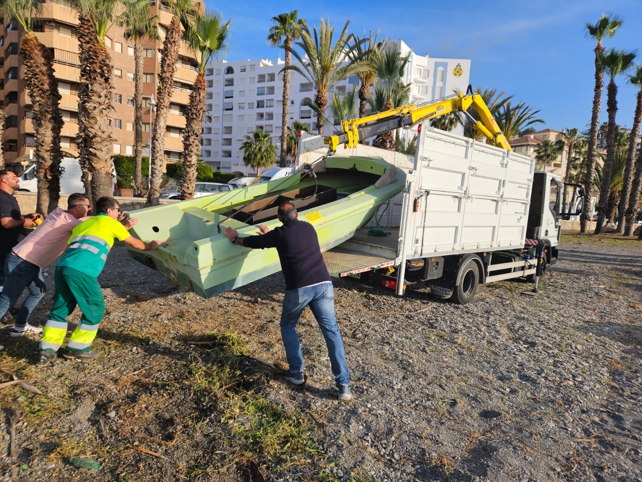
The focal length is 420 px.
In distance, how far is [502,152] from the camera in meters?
6.62

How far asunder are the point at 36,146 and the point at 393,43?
1644cm

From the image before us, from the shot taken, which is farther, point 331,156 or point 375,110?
point 375,110

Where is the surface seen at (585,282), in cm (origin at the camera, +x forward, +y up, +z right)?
(932, -91, 583)

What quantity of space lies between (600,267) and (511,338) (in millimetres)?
8056

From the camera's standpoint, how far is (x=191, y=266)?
154 inches

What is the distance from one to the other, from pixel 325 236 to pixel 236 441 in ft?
8.36

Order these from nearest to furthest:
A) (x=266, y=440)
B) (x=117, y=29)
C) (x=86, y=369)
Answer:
(x=266, y=440), (x=86, y=369), (x=117, y=29)

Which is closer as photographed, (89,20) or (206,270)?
(206,270)

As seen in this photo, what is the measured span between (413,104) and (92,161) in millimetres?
8253

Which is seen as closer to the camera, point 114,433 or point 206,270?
point 114,433

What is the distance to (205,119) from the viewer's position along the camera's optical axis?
212ft

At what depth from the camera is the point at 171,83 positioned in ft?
49.3

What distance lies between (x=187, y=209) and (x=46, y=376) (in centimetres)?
246

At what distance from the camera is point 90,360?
12.6 feet

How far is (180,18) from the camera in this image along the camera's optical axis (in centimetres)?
1354

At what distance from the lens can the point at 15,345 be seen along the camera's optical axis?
400cm

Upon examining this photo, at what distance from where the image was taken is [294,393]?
349 centimetres

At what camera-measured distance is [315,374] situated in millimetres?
3859

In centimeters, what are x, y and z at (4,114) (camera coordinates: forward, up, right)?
(1379, 413, -1033)

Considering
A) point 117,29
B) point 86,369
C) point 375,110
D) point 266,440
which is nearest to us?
point 266,440

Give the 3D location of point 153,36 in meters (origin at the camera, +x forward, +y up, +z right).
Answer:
(19.09, 9.22, -7.55)

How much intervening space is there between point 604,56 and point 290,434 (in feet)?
82.7
